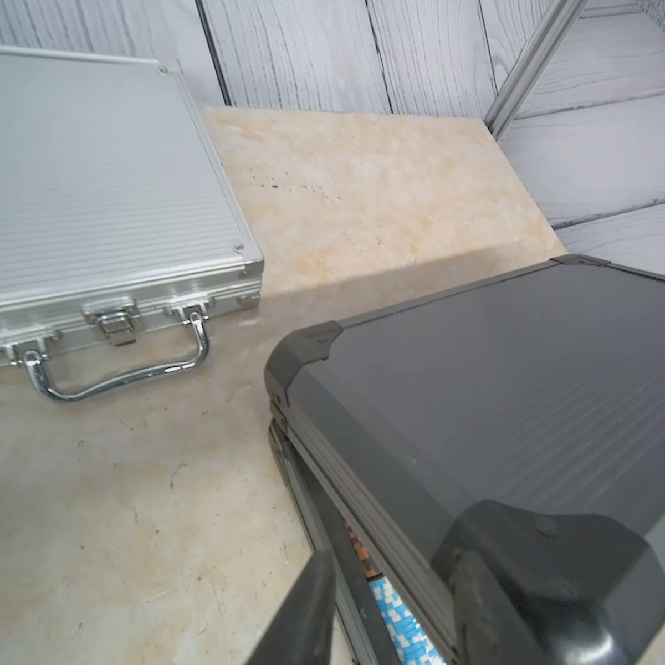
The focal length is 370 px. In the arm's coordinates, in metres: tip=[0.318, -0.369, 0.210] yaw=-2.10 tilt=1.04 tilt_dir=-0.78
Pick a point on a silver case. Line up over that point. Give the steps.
Silver case: at (29, 189)
Going straight down, the gripper lands at: (264, 561)
Offset right in the image ≈ -0.178 m
Offset up in the image ≈ 0.188 m
Image right, in the arm's axes = (cos(yaw), sin(yaw)) = (cos(-2.10), sin(-2.10)) = (-0.505, -0.863)
Image up, in the arm's axes = (-sin(yaw), cos(yaw)) = (0.863, -0.505)
Move = offset right · image right + offset up · image up = -0.178 · (-0.505, -0.863) + 0.188 · (0.863, -0.505) = (0.252, 0.059) m
Goal = tip + move = (0.318, -0.369) + (0.252, 0.059) = (0.570, -0.310) m
Distance to move = √(0.252² + 0.059²) = 0.259 m
Lined up before moving (within 0.02 m)? 0.259 ≥ 0.02, so no
